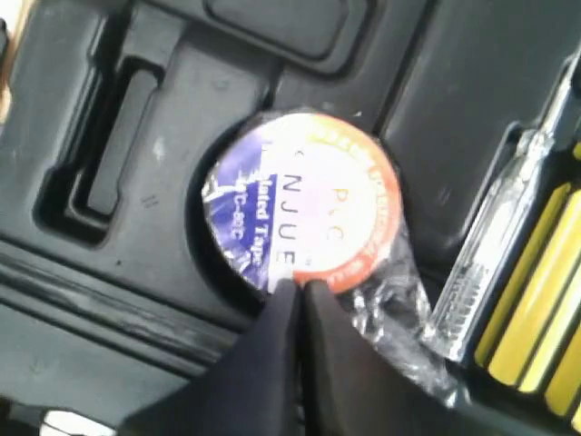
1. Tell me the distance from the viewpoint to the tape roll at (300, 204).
11.7 centimeters.
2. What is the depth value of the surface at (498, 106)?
12.3 centimeters.
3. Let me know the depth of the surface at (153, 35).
12.1 centimeters.
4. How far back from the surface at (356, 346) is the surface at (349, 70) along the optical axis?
4.0 centimeters.
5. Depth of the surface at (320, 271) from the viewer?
11.7 centimeters.
